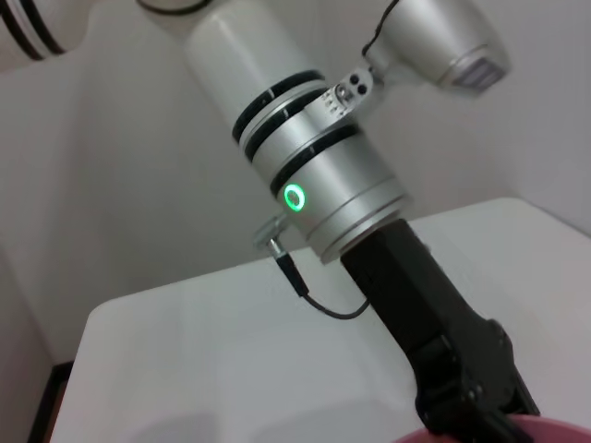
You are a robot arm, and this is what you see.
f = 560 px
Where along the depth axis is pixel (x=291, y=377), counting from the camera? In centimetres, please. Answer: 51.9 centimetres
What margin of depth does pixel (x=137, y=153) have over pixel (x=558, y=167)? In centimetres, please. Answer: 79.0 centimetres
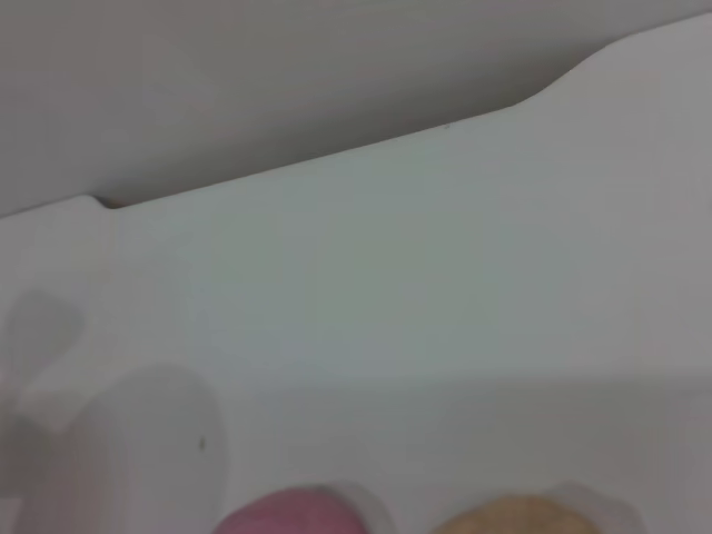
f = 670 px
Where along the depth axis is the dome @ (x=292, y=513), counting from the camera? In centimetres, please. Answer: 24.7 centimetres
What margin of depth does pixel (x=375, y=67) have over the pastry @ (x=523, y=517)? In centimetres, please. Answer: 13.7 centimetres
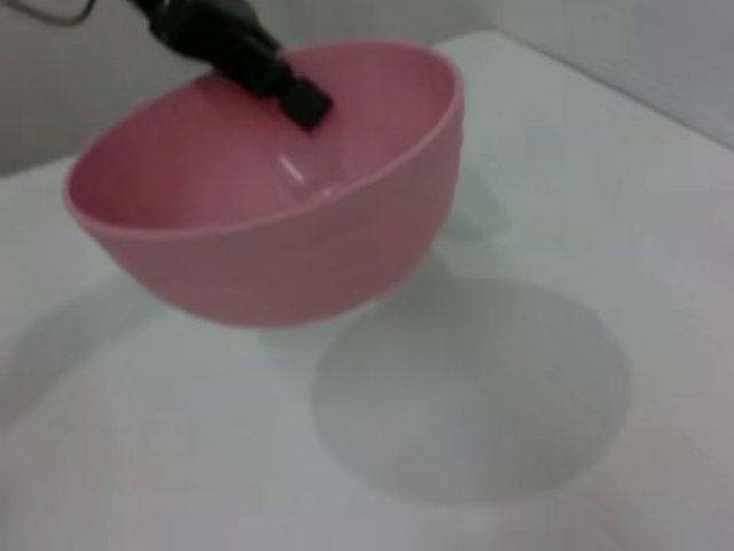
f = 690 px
Where along the depth axis is pixel (x=660, y=192), counting from the camera? In centimetres, please. Answer: 44.4 centimetres
What margin of depth does pixel (x=95, y=336) have over pixel (x=332, y=494)? In centimetres, please. Answer: 12.1 centimetres
